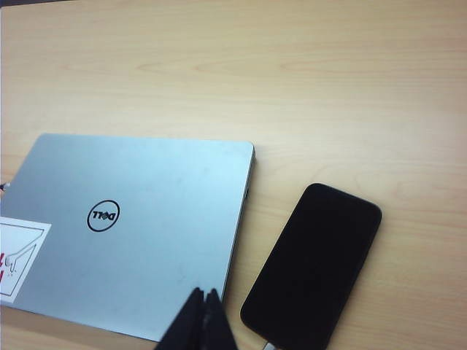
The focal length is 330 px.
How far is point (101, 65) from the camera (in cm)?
58.0
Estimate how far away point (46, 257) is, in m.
0.37
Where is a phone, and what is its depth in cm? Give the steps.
Position in the image: (295, 300)
Endpoints: (271, 251), (351, 287)
Size in pixels = √((351 - 271)² + (287 - 251)²) = 88 px
Real size ≈ 7.9 cm
Distance = focal length · real size / size in pixels = 330 · 7.9 / 88 = 29.6 cm
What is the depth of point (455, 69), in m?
0.42
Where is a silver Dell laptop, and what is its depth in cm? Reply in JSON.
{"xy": [143, 211], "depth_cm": 37.8}
